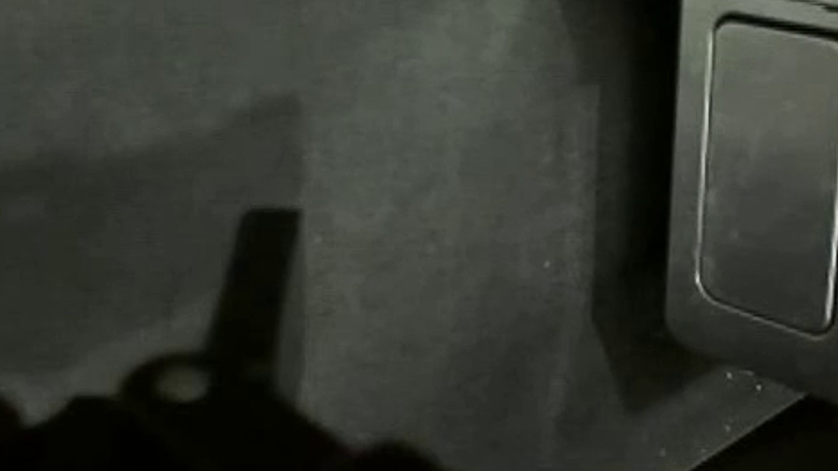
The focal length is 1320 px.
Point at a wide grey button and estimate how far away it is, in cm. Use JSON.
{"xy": [777, 67], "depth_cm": 28.1}
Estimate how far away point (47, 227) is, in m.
0.23
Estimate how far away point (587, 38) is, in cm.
30.6
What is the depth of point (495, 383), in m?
0.32
